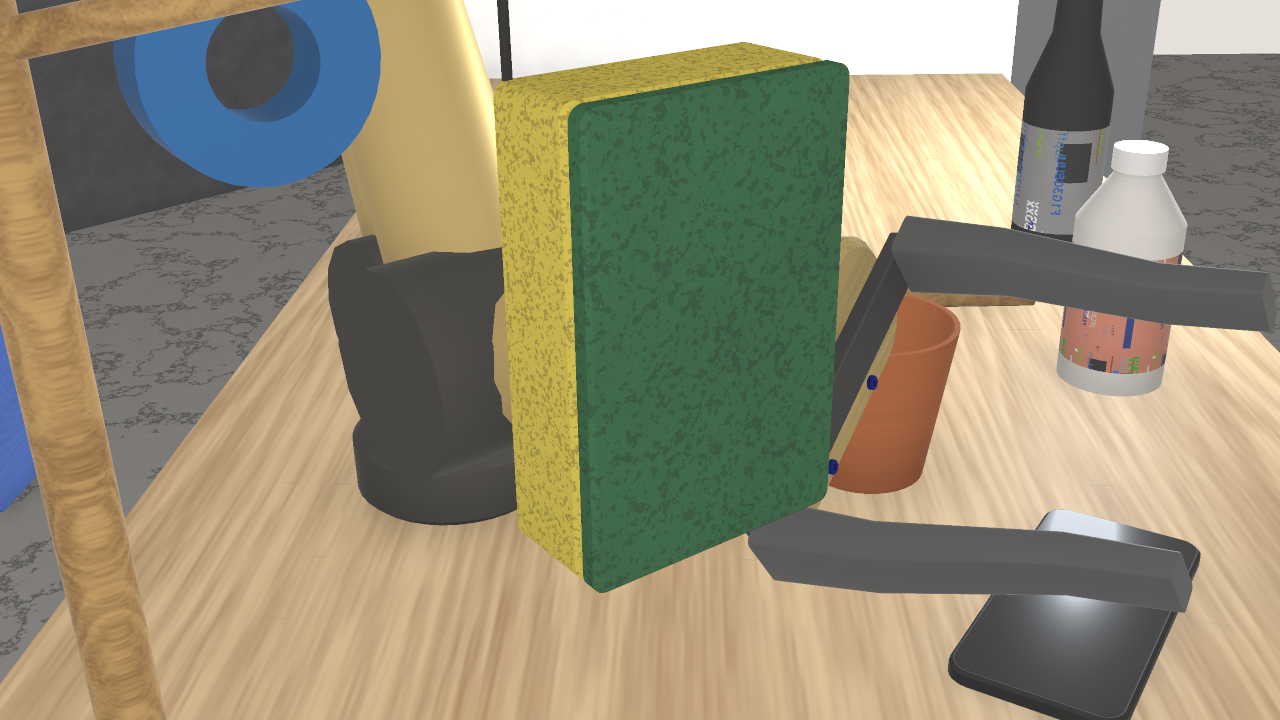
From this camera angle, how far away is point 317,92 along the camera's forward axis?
36.5 centimetres

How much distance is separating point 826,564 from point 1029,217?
644 millimetres

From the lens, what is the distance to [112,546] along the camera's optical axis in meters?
0.304

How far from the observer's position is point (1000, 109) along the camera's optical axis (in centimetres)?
143.5

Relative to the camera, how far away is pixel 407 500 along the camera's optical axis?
0.660 m

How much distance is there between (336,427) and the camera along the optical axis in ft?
2.520

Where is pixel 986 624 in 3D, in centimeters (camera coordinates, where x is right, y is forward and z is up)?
(15.1, 56.8, -11.5)

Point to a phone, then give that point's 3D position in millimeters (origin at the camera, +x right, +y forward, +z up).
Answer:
(1069, 639), at (183, 558, -119)

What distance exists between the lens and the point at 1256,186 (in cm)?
351.5

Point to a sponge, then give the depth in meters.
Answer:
[670, 298], 0.265 meters

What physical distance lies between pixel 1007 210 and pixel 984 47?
21.51 inches

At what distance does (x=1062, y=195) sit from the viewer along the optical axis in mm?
924

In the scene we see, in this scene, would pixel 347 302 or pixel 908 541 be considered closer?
pixel 908 541

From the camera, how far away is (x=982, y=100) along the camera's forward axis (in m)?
1.474

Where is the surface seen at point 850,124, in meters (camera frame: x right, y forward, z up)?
(0.223, 1.388, 0.250)

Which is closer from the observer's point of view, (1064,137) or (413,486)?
(413,486)

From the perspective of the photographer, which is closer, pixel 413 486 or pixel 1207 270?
pixel 1207 270

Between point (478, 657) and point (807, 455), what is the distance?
0.988 ft

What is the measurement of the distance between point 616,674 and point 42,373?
0.325m
